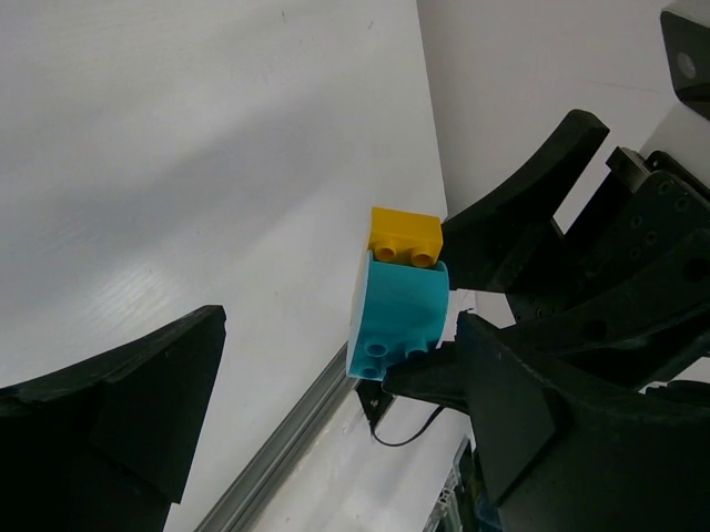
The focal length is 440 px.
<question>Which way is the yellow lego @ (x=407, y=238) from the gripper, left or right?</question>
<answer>right</answer>
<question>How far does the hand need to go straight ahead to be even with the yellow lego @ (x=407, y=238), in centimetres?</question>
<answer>around 4.6 centimetres</answer>
